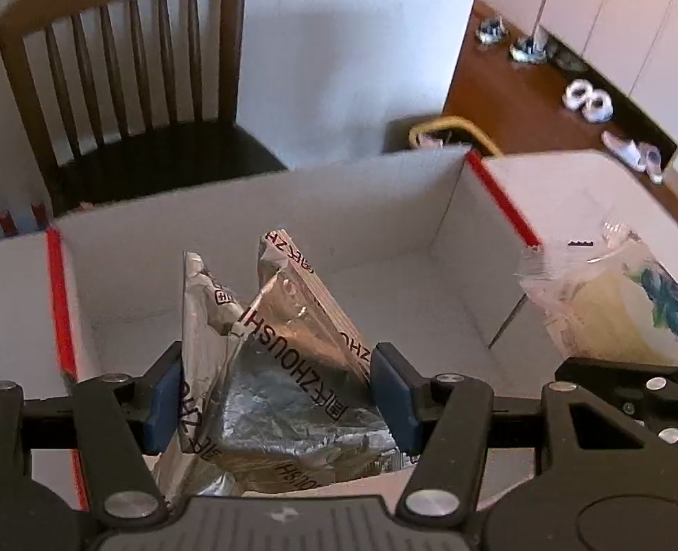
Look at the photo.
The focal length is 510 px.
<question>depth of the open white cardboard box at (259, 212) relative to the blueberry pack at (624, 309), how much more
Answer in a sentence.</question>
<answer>Along the optical axis, the open white cardboard box at (259, 212) is offset behind the blueberry pack at (624, 309) by 0.150 m.</answer>
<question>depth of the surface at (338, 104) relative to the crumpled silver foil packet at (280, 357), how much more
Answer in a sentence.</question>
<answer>Along the optical axis, the surface at (338, 104) is offset behind the crumpled silver foil packet at (280, 357) by 1.080 m.</answer>
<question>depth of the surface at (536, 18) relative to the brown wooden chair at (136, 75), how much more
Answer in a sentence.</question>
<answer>Along the optical axis, the surface at (536, 18) is offset behind the brown wooden chair at (136, 75) by 1.391 m.</answer>
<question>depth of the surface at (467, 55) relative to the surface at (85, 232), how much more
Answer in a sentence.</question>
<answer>Along the optical axis, the surface at (467, 55) is offset behind the surface at (85, 232) by 2.014 m.</answer>
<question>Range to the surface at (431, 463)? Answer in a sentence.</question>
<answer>From where the picture was taken, the surface at (431, 463) is about 0.074 m away.</answer>
